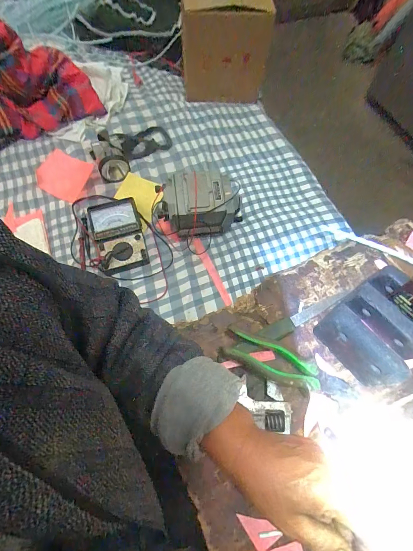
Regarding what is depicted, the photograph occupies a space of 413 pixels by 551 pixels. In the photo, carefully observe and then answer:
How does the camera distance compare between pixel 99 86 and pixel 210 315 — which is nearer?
pixel 210 315

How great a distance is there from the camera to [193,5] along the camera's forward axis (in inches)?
26.65

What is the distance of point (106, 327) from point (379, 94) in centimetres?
151.0

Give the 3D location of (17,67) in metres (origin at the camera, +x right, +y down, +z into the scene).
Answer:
(-0.536, -0.589, 0.794)

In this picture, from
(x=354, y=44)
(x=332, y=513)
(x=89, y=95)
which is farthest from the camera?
(x=354, y=44)

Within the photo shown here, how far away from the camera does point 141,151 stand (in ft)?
2.596

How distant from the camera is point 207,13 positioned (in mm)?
746

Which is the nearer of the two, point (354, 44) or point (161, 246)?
point (161, 246)

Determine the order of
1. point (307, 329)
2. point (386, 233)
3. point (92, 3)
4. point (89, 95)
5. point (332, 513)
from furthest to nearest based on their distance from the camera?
1. point (92, 3)
2. point (89, 95)
3. point (386, 233)
4. point (307, 329)
5. point (332, 513)

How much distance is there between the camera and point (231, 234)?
0.703 metres

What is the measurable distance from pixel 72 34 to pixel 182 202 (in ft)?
3.107

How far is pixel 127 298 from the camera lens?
34.2 centimetres

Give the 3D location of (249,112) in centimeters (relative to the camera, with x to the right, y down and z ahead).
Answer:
(13.9, -52.2, 90.1)

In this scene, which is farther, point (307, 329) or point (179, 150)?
point (179, 150)

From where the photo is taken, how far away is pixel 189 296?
643mm

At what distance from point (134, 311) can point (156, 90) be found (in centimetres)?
92.7

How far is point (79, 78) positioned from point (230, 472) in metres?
0.987

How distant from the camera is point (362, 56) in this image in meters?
1.678

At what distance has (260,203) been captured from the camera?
2.419 ft

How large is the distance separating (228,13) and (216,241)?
2.062ft

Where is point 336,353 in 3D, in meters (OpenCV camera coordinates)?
(0.179, 0.107, 0.386)

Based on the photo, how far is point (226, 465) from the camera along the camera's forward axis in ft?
0.941
